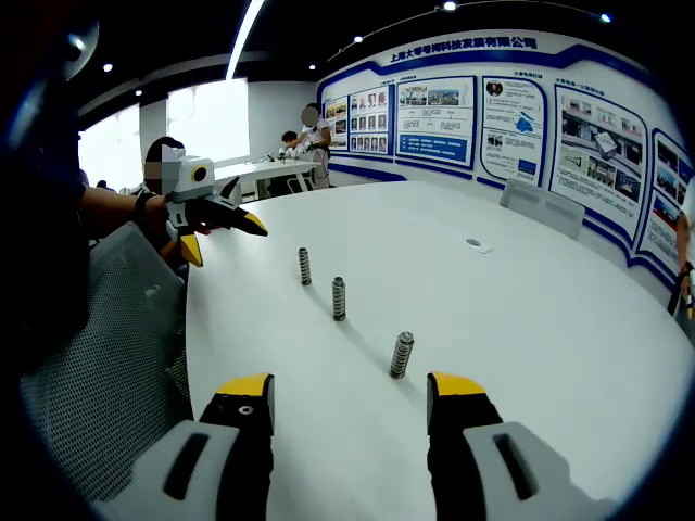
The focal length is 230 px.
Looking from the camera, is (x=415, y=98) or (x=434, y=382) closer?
(x=434, y=382)

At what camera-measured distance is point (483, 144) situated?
1.710m

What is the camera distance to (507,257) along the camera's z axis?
434 millimetres

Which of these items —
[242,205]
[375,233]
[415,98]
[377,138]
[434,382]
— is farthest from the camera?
[377,138]

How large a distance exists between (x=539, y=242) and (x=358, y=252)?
57.7cm

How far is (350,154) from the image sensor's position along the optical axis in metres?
3.615

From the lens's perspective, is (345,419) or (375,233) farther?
(375,233)

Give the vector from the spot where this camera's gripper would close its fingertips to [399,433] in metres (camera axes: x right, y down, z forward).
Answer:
(0.037, 0.081, 0.031)

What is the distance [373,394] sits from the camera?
0.636ft

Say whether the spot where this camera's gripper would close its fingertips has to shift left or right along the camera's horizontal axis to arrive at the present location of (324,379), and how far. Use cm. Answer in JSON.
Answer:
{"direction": "left", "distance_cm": 3.1}

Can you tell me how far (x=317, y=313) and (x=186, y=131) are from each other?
4775mm

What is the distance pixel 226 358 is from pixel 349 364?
0.461 ft

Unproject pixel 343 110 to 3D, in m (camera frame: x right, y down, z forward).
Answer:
(-0.129, -2.786, 3.352)

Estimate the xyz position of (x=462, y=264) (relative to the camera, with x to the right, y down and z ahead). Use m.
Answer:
(0.214, -0.008, 0.407)

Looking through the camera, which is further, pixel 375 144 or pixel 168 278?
pixel 375 144

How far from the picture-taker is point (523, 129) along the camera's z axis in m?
1.282

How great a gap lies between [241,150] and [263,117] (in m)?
0.796

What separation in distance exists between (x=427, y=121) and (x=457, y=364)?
107.87 inches

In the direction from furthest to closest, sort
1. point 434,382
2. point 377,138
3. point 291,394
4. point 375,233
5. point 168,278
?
point 377,138 > point 375,233 > point 168,278 > point 291,394 > point 434,382

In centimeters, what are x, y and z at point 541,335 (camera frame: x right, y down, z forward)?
(27.3, 9.7, 23.5)

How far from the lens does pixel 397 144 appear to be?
8.757 feet

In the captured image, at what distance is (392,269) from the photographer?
0.389 m

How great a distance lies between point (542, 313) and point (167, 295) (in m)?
0.614

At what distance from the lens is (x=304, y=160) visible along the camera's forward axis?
8.503ft

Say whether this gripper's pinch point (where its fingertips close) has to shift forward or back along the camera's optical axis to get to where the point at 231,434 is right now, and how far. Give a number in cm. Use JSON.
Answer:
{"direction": "back", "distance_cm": 7.4}

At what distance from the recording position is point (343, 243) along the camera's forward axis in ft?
1.566

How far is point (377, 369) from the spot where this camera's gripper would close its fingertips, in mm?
106
